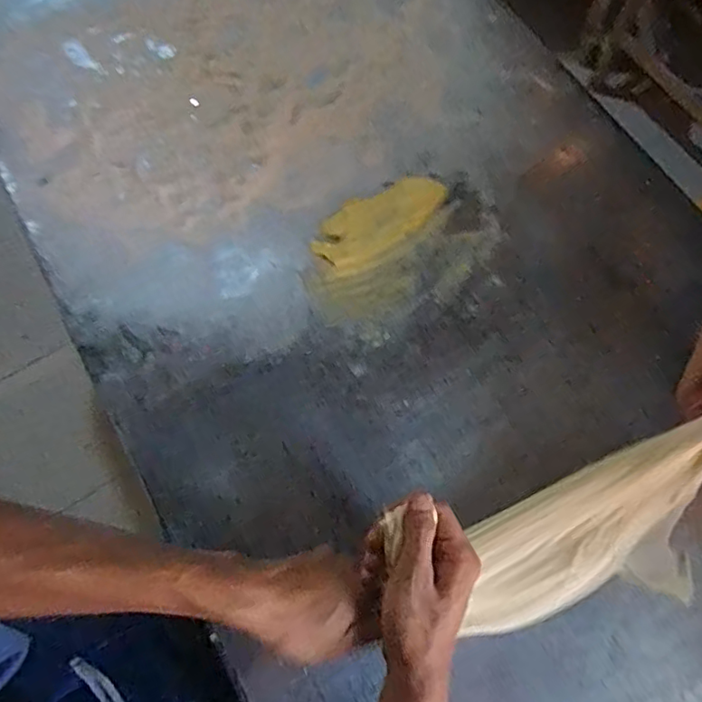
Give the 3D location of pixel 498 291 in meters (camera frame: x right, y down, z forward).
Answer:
(0.144, -0.058, 0.559)

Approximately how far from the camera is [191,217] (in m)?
0.61

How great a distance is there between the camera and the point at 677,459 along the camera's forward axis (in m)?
0.47

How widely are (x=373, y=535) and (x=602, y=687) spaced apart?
22.2cm

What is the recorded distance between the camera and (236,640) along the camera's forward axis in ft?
1.51

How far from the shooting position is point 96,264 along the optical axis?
0.59m

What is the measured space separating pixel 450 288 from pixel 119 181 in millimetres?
381

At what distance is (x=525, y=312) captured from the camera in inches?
21.68

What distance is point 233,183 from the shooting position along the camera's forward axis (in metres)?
0.62

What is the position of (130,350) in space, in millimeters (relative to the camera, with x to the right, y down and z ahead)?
(-214, 0, 552)

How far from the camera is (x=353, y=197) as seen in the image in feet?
2.01

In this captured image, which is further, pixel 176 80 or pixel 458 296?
pixel 176 80

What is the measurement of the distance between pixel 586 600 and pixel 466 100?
0.53 metres

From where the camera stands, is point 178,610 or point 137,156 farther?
point 137,156

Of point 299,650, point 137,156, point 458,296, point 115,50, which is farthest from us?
point 115,50

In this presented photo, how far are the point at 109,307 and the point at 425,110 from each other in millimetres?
407

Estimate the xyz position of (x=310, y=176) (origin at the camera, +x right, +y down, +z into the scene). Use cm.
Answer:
(-4.4, -19.0, 62.3)

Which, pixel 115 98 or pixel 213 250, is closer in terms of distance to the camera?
pixel 213 250

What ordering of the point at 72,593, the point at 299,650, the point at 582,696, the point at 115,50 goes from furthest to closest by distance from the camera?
the point at 115,50 → the point at 582,696 → the point at 299,650 → the point at 72,593

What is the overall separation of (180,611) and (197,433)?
0.578 ft

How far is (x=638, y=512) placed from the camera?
0.47 m

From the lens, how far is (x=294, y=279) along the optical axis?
0.57m

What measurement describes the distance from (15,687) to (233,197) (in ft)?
1.52
